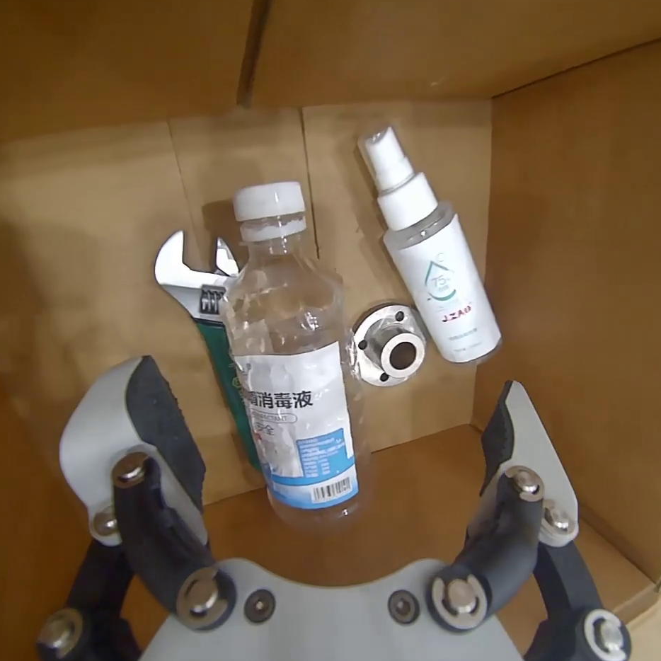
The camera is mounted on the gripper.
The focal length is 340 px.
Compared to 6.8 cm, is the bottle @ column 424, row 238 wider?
No
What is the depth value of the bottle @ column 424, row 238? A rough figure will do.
17 cm
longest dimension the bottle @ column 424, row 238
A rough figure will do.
14 cm
